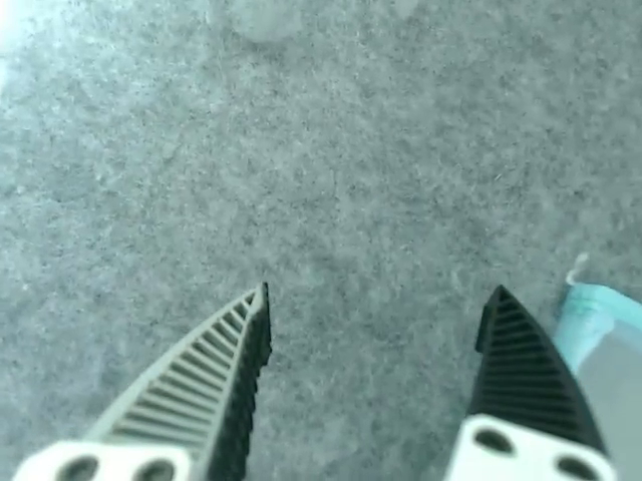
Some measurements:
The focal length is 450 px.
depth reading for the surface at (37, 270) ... 16 centimeters
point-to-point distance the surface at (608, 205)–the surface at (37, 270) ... 24 centimeters
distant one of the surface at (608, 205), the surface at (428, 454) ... The surface at (608, 205)
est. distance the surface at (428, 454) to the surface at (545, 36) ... 19 centimeters
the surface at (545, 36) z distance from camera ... 21 centimeters
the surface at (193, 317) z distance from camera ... 17 centimeters
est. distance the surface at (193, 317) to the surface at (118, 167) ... 6 centimeters
